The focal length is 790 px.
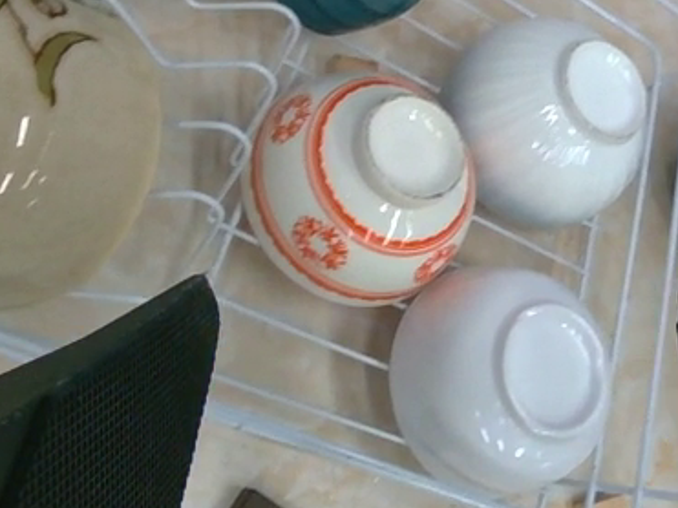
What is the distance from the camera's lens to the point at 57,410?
9.5 cm

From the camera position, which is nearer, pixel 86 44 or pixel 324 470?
pixel 86 44

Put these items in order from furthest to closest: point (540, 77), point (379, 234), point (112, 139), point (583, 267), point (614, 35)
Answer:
point (614, 35) > point (583, 267) > point (540, 77) > point (379, 234) > point (112, 139)

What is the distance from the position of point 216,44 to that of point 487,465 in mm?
239

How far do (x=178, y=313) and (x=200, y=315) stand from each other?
11 mm

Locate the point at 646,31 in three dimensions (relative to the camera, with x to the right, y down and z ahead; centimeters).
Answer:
(21.8, -15.8, 52.9)

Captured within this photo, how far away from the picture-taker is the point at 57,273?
10.21 inches

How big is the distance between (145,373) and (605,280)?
0.393 metres

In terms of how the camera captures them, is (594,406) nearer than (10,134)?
No

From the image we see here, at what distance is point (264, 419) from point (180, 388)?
24.2cm

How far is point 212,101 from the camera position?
0.394 metres

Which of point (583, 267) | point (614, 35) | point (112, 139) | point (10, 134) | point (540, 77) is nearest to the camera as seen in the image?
point (10, 134)

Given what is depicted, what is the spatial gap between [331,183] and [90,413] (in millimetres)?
231

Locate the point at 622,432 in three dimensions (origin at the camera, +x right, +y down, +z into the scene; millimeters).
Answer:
(163, 103, 445)

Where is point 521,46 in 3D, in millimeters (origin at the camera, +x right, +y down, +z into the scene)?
(92, -104, 381)

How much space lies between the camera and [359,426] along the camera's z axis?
0.368 meters

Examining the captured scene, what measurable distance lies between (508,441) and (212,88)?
0.715 feet

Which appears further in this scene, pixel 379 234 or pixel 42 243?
pixel 379 234

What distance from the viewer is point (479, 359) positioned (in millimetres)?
335

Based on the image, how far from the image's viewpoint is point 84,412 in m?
0.101

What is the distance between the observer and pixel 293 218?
336 mm

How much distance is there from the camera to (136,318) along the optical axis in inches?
4.93

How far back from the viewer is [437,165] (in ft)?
1.089
